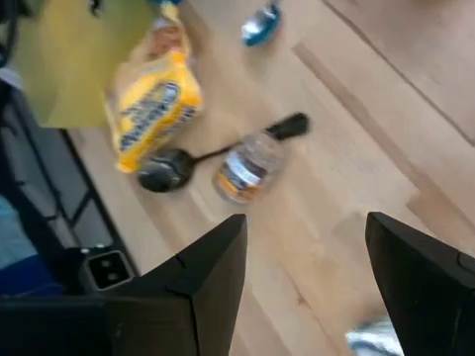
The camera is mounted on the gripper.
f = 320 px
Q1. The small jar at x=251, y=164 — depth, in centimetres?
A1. 25.4 centimetres

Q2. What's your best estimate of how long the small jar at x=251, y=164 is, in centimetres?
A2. 6.4 centimetres

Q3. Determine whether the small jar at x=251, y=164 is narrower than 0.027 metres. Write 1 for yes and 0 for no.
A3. 0

